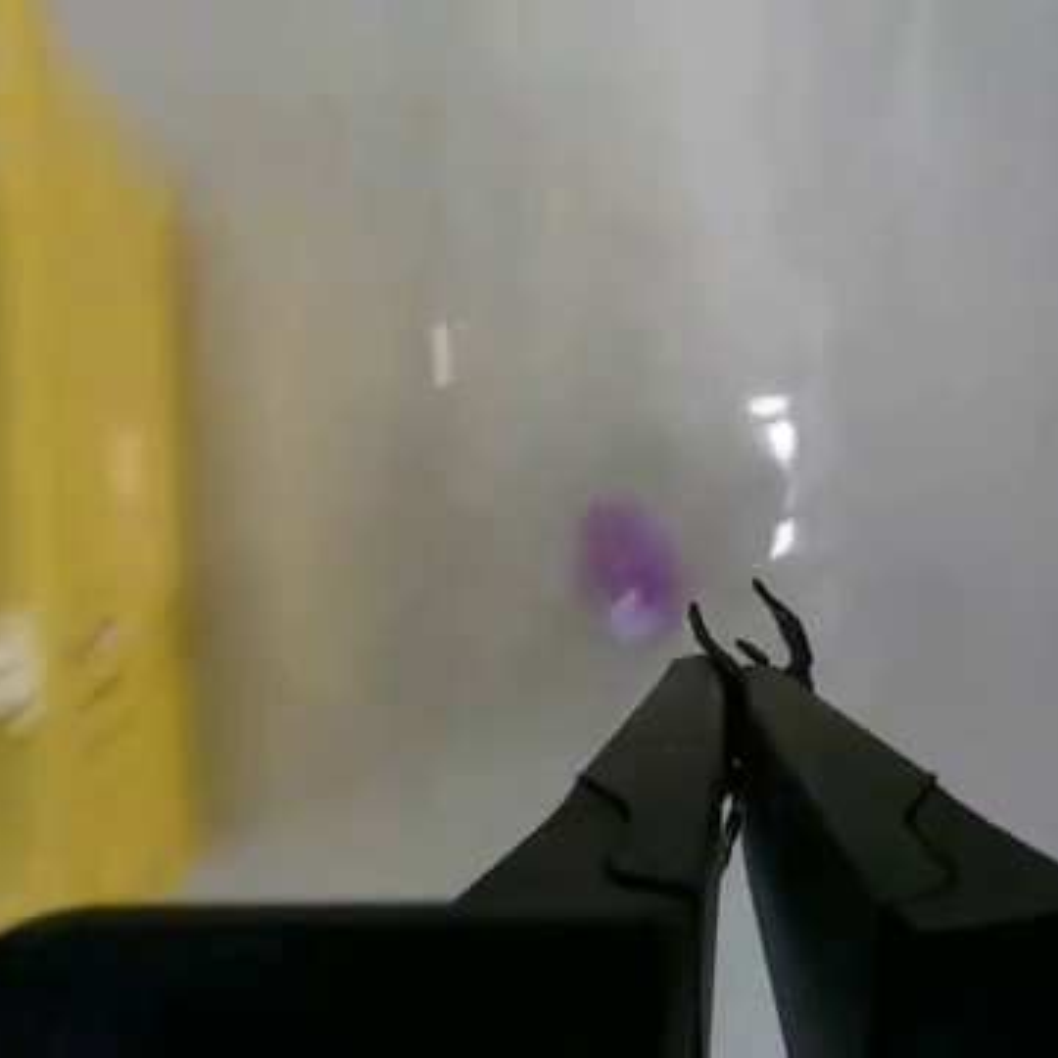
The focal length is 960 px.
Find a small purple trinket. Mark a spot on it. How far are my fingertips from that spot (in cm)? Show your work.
Where the fingertips would meet: pixel (731, 705), depth ≈ 11.0 cm
Small purple trinket: pixel (630, 562), depth ≈ 17.0 cm
Ahead = object depth − fingertip depth = 17.0 − 11.0 = 6.0 cm
Right of the fingertips ≈ -1.2 cm
Down from the fingertips ≈ -1.5 cm
Distance = √(ahead² + right² + down²) = √(6.0² + (-1.2)² + (-1.5)²) = 6.3 cm
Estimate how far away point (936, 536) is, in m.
0.17
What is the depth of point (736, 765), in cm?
9.2
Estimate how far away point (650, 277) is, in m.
0.17
